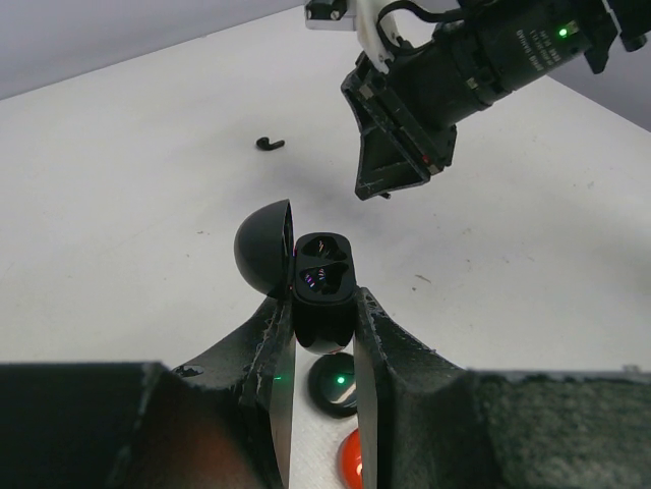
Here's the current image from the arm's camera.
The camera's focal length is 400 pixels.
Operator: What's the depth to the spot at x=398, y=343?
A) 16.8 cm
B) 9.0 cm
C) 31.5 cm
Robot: B
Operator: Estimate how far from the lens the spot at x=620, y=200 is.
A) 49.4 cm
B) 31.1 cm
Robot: A
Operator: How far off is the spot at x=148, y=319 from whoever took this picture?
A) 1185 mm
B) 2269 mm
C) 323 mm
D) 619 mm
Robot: C
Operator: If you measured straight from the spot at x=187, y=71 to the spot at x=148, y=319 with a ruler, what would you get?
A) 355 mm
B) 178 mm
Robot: A
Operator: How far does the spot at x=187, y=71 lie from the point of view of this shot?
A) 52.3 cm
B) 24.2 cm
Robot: A
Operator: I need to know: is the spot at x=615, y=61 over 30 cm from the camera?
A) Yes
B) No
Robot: A
